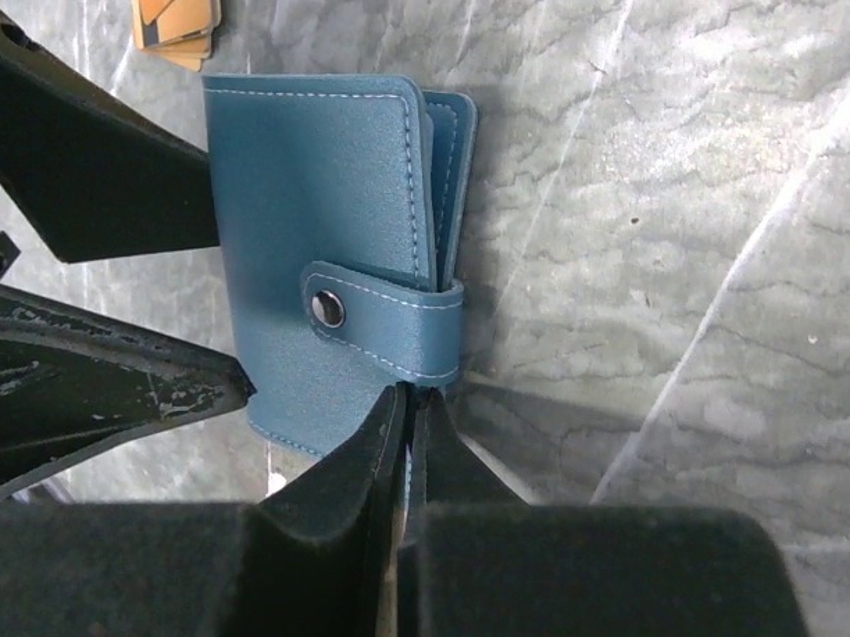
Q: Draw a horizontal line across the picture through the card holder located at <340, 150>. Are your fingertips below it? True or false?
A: True
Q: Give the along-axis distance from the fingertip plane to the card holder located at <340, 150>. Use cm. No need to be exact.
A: About 3 cm
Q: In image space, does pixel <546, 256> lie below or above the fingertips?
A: Above
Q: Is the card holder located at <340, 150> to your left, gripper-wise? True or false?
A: True
